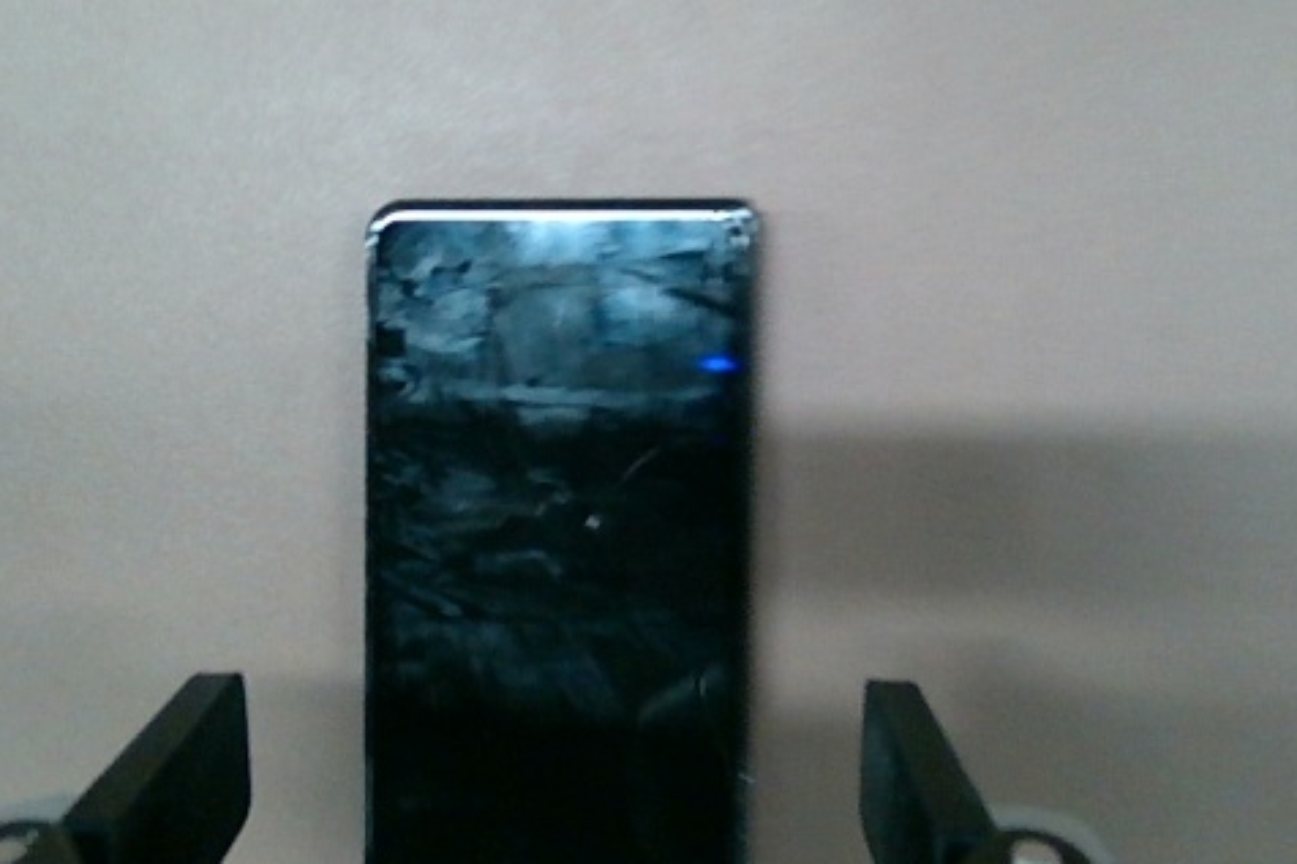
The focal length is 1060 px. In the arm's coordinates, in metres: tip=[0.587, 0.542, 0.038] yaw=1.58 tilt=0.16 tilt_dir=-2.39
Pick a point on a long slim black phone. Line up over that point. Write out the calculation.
Long slim black phone: at (559, 568)
Going straight down, the gripper lands at: (594, 641)
Offset right in the image ≈ -0.006 m
Offset up in the image ≈ 0.014 m
Image right, in the arm's axes = (cos(yaw), sin(yaw)) = (cos(1.58), sin(1.58)) = (-0.009, 1.000)
Image up, in the arm's axes = (-sin(yaw), cos(yaw)) = (-1.000, -0.009)
Move = offset right · image right + offset up · image up = -0.006 · (-0.009, 1.000) + 0.014 · (-1.000, -0.009) = (-0.014, -0.006) m
New position = tip + move = (0.587, 0.542) + (-0.014, -0.006) = (0.573, 0.536) m
Distance to move = √((-0.014)² + (-0.006)²) = 0.015 m
Lined up before the move (within 0.02 m)? 0.015 < 0.02, so yes
